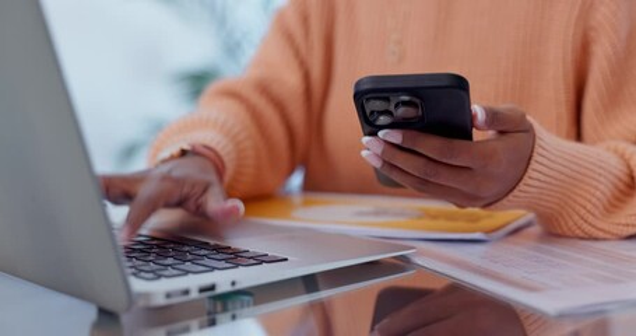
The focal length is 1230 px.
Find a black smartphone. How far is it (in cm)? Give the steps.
Pixel: (414, 105)
Endpoints: (355, 105), (470, 107)
Size in pixels = √((470 - 355)² + (107 - 105)²) = 115 px
True size ≈ 8.5 cm
Distance from the camera = focal length × true size / size in pixels = 1230 × 8.5 / 115 = 90.9 cm
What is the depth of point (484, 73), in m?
1.308
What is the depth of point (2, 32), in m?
0.759
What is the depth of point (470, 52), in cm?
132.8
